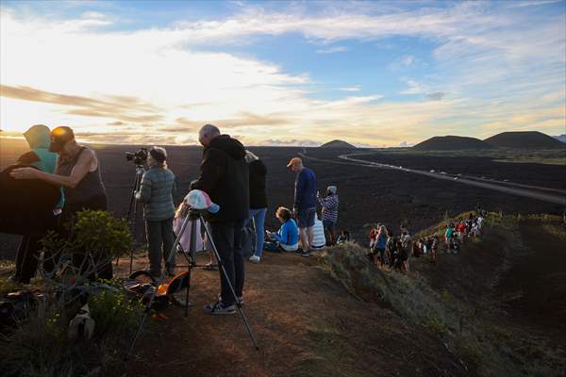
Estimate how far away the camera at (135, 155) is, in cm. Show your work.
Edges: (125, 155), (148, 155)
Physical span ≈ 35.9 cm
Apparent span = 148 - 125 = 23 px
Focal length ≈ 410 px
Depth = focal length * physical span / apparent span = 410 * 35.9 / 23 = 640.0 cm
